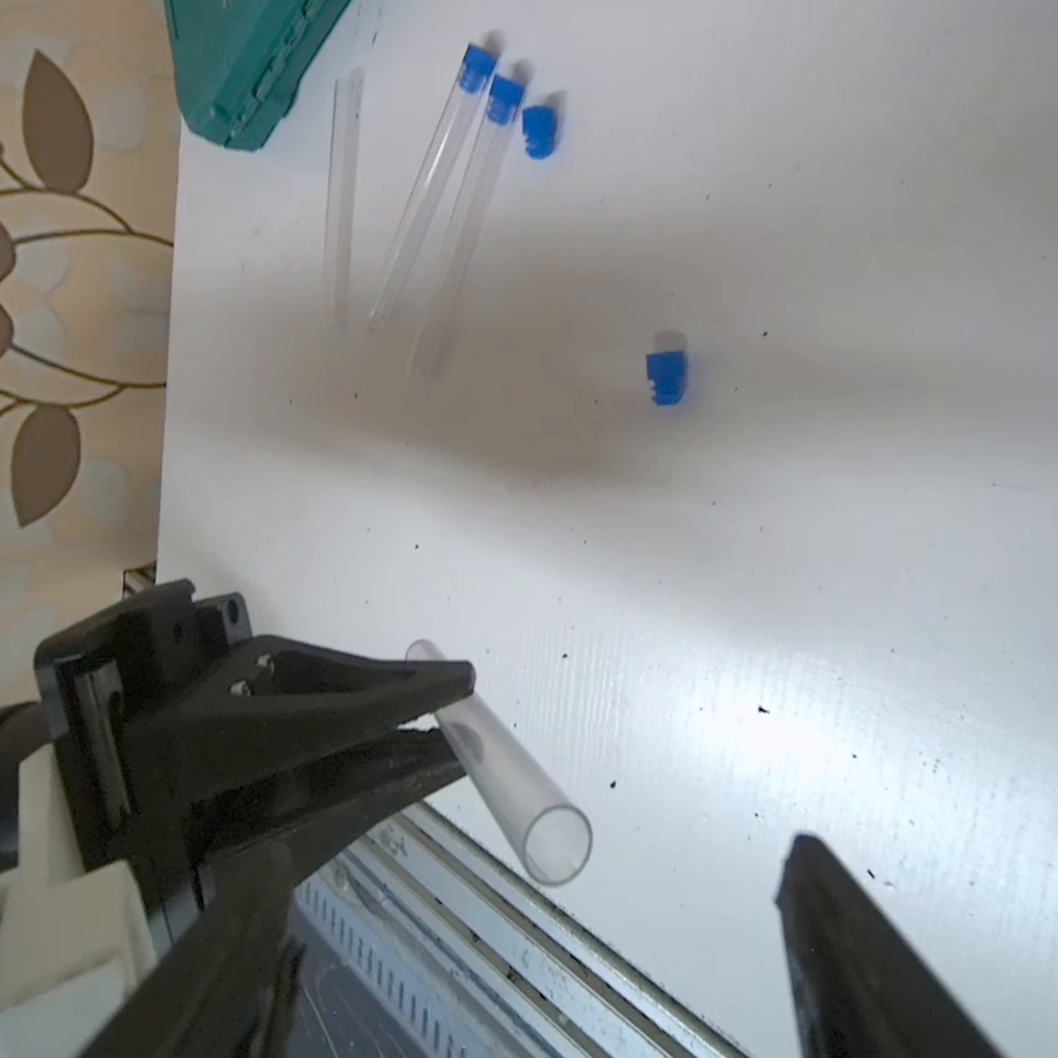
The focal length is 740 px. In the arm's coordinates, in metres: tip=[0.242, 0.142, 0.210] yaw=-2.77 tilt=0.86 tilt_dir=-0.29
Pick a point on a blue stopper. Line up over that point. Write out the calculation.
Blue stopper: pixel (537, 118)
Spot straight below the gripper: (945, 642)
Offset right in the picture ≈ -0.175 m
Offset up in the picture ≈ 0.213 m
Picture right, in the arm's axes = (cos(yaw), sin(yaw)) = (cos(-2.77), sin(-2.77)) = (-0.932, -0.363)
Picture up, in the arm's axes = (-sin(yaw), cos(yaw)) = (0.363, -0.932)
Move = offset right × picture right + offset up × picture up = -0.175 × (-0.932, -0.363) + 0.213 × (0.363, -0.932) = (0.240, -0.135) m
Goal = tip + move = (0.242, 0.142) + (0.240, -0.135) = (0.482, 0.007) m
Length of the move = √(0.240² + (-0.135)²) = 0.275 m
Lined up to begin with (within 0.02 m)? 0.275 ≥ 0.02, so no
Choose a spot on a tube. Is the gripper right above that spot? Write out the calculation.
Tube: pixel (477, 63)
Spot straight below the gripper: (945, 642)
Offset right in the picture ≈ -0.219 m
Offset up in the picture ≈ 0.255 m
Picture right, in the arm's axes = (cos(yaw), sin(yaw)) = (cos(-2.77), sin(-2.77)) = (-0.932, -0.363)
Picture up, in the arm's axes = (-sin(yaw), cos(yaw)) = (0.363, -0.932)
Move = offset right × picture right + offset up × picture up = -0.219 × (-0.932, -0.363) + 0.255 × (0.363, -0.932) = (0.297, -0.158) m
Goal = tip + move = (0.242, 0.142) + (0.297, -0.158) = (0.539, -0.016) m
Length of the move = √(0.297² + (-0.158)²) = 0.336 m
Lined up (within 0.02 m)? 0.336 ≥ 0.02, so no
